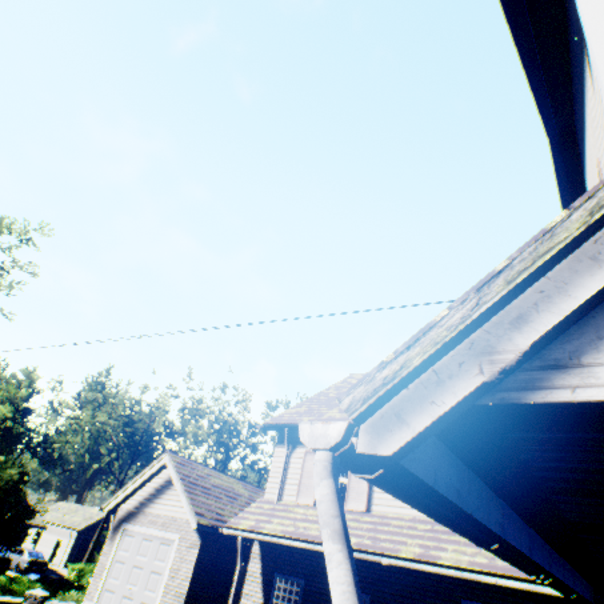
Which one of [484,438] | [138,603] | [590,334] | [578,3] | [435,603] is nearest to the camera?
[590,334]

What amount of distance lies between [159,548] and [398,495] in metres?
15.9

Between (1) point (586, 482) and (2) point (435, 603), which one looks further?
(2) point (435, 603)

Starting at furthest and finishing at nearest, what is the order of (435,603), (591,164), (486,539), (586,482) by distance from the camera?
(435,603) > (591,164) > (486,539) > (586,482)

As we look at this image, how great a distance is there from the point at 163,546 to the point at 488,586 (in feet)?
36.5

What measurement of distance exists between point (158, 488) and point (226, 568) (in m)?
4.11

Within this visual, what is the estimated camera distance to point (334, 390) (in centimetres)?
1830

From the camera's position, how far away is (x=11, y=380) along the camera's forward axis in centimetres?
7371

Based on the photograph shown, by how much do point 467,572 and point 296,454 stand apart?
6.63 meters

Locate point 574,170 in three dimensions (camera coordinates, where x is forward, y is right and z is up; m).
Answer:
(8.80, 5.58, 2.68)

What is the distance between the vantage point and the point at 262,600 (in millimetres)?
11935

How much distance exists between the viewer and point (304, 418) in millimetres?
14755

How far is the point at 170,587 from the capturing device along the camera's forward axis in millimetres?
13917

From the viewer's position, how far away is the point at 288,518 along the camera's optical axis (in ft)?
39.9

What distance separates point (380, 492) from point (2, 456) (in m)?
18.2

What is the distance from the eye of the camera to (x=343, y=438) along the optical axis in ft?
6.13

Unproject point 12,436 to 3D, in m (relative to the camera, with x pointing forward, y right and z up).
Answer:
(67.65, -46.07, -21.63)

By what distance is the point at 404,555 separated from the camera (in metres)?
9.42

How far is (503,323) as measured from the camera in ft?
5.97

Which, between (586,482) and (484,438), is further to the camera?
(586,482)

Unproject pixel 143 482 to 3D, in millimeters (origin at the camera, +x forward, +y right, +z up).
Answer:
(16816, -6306, -7205)

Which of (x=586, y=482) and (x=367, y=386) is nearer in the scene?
(x=367, y=386)

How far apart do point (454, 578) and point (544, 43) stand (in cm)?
961
